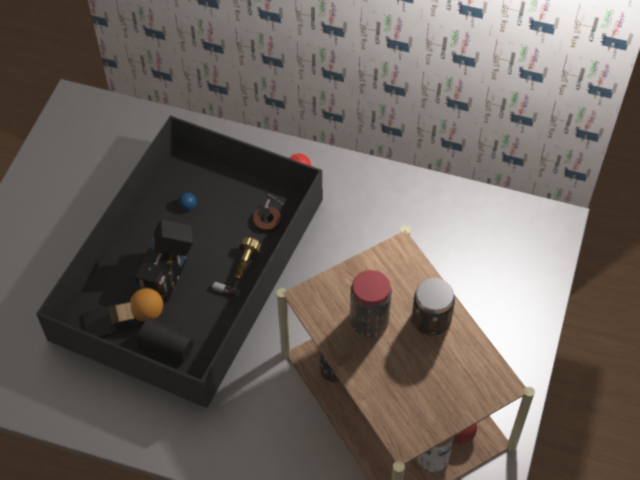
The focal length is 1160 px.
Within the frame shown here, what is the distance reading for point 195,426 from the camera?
246.3 centimetres

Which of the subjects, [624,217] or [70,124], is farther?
[624,217]

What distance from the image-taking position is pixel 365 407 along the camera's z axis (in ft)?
7.213

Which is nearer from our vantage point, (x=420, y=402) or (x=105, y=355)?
(x=420, y=402)

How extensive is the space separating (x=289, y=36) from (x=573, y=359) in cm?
131.9

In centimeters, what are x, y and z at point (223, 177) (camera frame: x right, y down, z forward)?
(-23.4, -15.2, 282.2)

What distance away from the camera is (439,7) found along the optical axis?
2.702 metres

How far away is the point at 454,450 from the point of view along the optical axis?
2.421 metres

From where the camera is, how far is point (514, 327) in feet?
8.501

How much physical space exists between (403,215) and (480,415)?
700 mm

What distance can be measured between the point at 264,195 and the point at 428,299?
2.315 ft

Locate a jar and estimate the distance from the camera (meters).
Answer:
(370, 303), 2.175 meters

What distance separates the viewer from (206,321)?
102.39 inches

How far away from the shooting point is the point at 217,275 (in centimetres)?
266.7

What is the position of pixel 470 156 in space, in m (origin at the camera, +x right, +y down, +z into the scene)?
(0.403, -0.223, 3.109)

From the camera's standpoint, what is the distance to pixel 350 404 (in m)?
2.480

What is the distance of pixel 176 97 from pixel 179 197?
63.1cm

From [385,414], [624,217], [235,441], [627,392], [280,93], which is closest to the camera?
[385,414]
